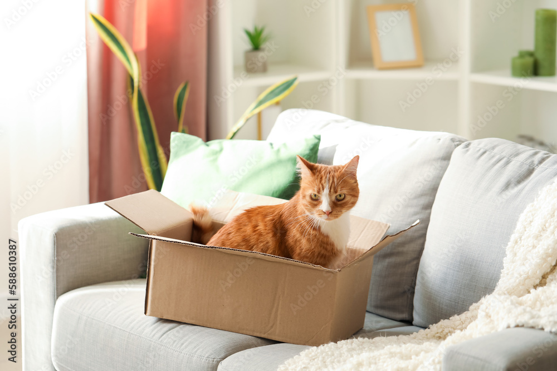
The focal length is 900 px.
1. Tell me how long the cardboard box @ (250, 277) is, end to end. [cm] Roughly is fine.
50
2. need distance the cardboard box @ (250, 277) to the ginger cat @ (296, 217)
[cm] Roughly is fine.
14
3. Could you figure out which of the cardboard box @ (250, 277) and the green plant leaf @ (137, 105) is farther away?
green plant leaf
